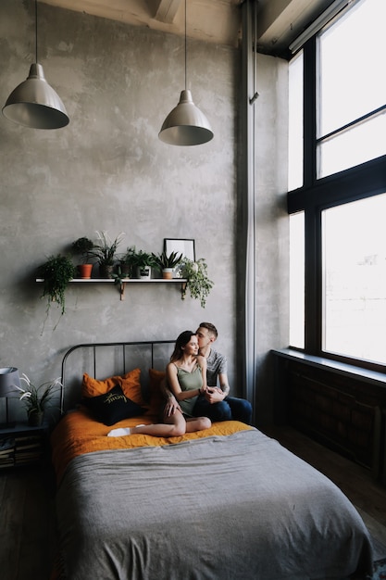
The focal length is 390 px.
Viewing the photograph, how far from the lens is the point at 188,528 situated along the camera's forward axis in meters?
1.98

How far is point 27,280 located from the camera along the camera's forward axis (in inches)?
150

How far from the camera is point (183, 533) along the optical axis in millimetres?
1961

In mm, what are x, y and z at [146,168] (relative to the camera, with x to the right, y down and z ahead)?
(-502, -1319, 4227)

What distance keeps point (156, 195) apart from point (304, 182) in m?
1.67

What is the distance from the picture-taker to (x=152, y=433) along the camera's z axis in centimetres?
315

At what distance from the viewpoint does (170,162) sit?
14.2 ft

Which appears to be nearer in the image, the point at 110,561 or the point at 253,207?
the point at 110,561

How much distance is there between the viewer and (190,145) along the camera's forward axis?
129 inches

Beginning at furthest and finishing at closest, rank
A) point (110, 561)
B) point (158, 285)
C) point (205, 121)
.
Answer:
point (158, 285) > point (205, 121) > point (110, 561)

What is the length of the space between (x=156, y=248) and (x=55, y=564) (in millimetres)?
2922

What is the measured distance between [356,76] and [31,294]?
3.84 meters

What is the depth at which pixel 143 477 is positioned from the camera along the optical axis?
7.92 ft

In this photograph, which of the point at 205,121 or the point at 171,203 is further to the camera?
the point at 171,203

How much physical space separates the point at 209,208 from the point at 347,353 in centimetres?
215

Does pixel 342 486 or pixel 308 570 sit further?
pixel 342 486

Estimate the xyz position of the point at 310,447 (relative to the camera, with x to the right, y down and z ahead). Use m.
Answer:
(1.20, 1.60, 3.99)

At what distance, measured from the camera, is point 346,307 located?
3979 mm

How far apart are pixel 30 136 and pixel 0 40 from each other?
0.92m

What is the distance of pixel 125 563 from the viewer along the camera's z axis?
1.86 m

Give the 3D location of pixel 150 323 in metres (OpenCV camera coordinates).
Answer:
(-0.46, 0.37, 4.25)

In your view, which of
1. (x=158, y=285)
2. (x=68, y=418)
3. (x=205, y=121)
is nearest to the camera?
(x=205, y=121)

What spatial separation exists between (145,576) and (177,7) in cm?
482
